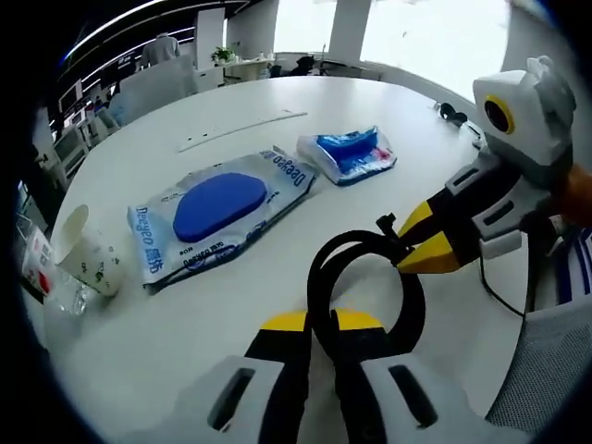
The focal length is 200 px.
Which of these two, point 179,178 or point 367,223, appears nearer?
point 367,223

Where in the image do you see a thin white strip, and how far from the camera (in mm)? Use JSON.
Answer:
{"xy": [242, 129], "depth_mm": 326}

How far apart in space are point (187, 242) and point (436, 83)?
2446 mm

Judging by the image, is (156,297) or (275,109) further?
(275,109)

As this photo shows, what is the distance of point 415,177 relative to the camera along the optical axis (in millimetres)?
281

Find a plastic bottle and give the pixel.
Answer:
(42, 268)

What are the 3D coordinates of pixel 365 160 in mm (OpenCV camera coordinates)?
(76, -99, 269)

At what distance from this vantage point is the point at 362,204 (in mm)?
223

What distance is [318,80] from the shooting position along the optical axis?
0.76 metres

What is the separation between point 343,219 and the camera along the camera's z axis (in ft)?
0.68

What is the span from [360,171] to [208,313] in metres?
0.24

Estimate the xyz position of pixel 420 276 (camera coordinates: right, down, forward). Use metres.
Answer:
(0.105, 0.048, 0.171)

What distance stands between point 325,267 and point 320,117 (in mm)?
367

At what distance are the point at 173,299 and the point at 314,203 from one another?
0.17 metres

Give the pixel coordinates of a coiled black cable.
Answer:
[365,282]

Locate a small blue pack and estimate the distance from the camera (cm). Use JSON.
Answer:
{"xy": [347, 153], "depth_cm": 26.0}

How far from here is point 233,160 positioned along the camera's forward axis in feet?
0.77

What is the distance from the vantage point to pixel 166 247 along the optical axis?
151 millimetres

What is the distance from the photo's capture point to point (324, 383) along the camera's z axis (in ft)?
0.35

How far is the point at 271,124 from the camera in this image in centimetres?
34.7

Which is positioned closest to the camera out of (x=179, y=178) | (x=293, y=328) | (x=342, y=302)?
(x=293, y=328)

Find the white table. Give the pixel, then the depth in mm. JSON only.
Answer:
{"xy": [277, 102], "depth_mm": 453}

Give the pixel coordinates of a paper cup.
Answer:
[85,261]
